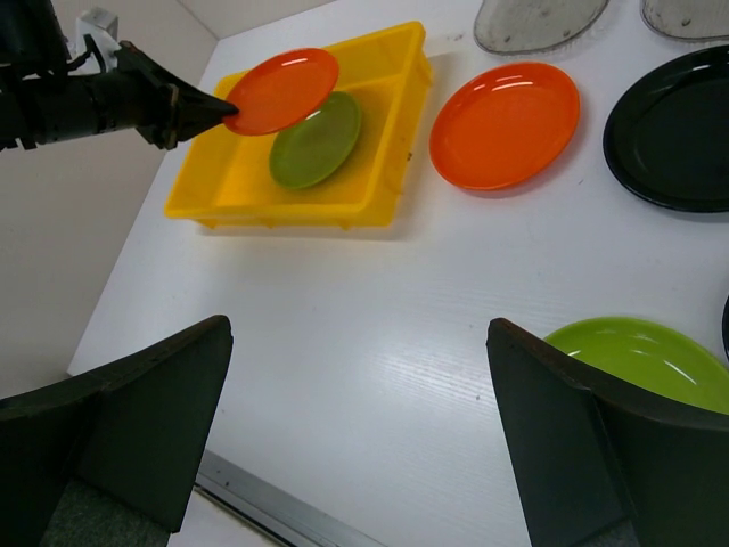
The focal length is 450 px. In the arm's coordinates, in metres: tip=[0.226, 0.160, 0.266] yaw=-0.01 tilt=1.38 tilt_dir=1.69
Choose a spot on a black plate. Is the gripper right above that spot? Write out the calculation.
Black plate: at (666, 130)
Where the gripper would land: (545, 422)
Offset right in the picture ~ 0.136 m
Offset up in the picture ~ 0.220 m
Picture right, in the arm's axes = (cos(yaw), sin(yaw)) = (cos(-0.01), sin(-0.01)) = (1.000, -0.010)
Picture up, in the arm's axes = (-sin(yaw), cos(yaw)) = (0.010, 1.000)
Move = offset right * picture right + offset up * picture up = 0.136 * (1.000, -0.010) + 0.220 * (0.010, 1.000) = (0.138, 0.219) m
Target = tip + move = (0.226, 0.160) + (0.138, 0.219) = (0.364, 0.379) m
Length of the move = sqrt(0.138**2 + 0.219**2) = 0.259 m
Lined up (within 0.02 m)? 0.259 >= 0.02, so no
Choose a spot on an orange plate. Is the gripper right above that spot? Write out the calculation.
Orange plate: at (509, 120)
Where the gripper would land: (545, 422)
Offset right in the picture ~ 0.014 m (measured in the arm's xy plane; from this camera angle, the point appears left of the landing spot)
Offset up in the picture ~ 0.292 m
Picture right, in the arm's axes = (cos(yaw), sin(yaw)) = (cos(-0.01), sin(-0.01)) = (1.000, -0.010)
Picture up, in the arm's axes = (-sin(yaw), cos(yaw)) = (0.010, 1.000)
Move = offset right * picture right + offset up * picture up = 0.014 * (1.000, -0.010) + 0.292 * (0.010, 1.000) = (0.017, 0.292) m
Target = tip + move = (0.226, 0.160) + (0.017, 0.292) = (0.243, 0.452) m
Length of the move = sqrt(0.017**2 + 0.292**2) = 0.292 m
Lined up (within 0.02 m)? 0.292 >= 0.02, so no
